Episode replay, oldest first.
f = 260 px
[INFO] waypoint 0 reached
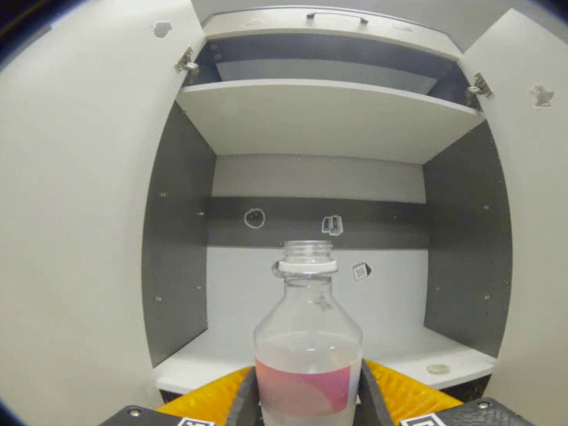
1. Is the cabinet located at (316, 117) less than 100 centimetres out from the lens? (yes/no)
yes
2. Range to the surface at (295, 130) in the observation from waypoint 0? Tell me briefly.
About 46.2 centimetres from the camera.
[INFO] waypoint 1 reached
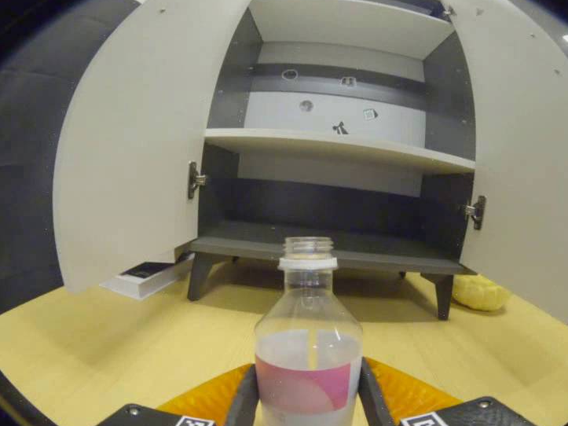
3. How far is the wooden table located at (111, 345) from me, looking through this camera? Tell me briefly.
The wooden table located at (111, 345) sits about 25.8 centimetres away.
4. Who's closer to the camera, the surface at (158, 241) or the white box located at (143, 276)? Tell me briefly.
The surface at (158, 241) is closer to the camera.
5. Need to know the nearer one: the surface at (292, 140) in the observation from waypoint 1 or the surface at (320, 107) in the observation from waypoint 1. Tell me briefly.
Closer: the surface at (292, 140) in the observation from waypoint 1
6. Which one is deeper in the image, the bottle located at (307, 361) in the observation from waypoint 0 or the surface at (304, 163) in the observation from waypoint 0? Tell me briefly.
Farther: the surface at (304, 163) in the observation from waypoint 0
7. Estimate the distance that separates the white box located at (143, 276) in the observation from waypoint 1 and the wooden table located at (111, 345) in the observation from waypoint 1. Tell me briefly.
approx 19.6 centimetres
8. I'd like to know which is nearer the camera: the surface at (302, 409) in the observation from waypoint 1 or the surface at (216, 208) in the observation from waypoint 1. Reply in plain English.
Should be the surface at (302, 409) in the observation from waypoint 1.
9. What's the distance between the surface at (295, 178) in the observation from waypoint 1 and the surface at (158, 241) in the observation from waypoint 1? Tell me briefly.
The distance is about 39.1 centimetres.
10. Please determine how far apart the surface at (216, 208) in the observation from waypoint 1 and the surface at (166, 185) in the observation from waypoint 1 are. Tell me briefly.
Best guess: 20.1 centimetres.
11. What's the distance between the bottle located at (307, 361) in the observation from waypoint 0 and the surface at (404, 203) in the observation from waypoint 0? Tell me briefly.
Around 53.0 centimetres.
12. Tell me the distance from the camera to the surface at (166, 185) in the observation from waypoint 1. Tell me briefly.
Somewhere near 33.0 centimetres.
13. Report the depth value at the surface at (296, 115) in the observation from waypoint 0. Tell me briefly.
It's 40.9 centimetres away.
